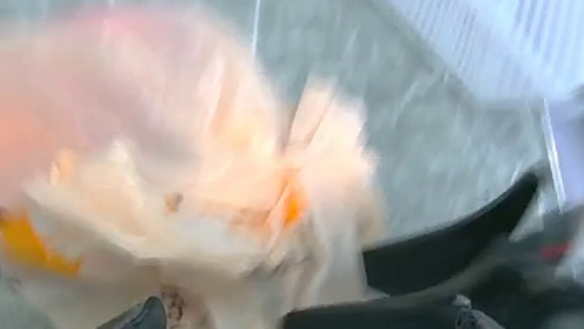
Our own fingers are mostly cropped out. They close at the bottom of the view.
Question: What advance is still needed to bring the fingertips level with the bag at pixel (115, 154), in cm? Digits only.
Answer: 10.9

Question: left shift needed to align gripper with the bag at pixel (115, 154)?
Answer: yes

